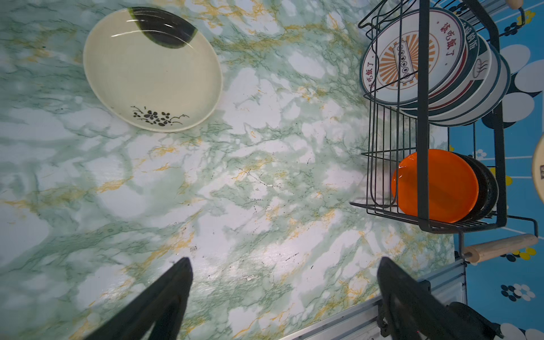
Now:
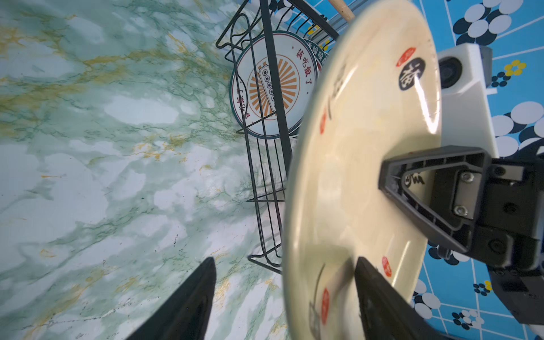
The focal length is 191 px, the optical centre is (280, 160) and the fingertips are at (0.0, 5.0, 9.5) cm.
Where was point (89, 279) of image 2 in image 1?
[266, 159]
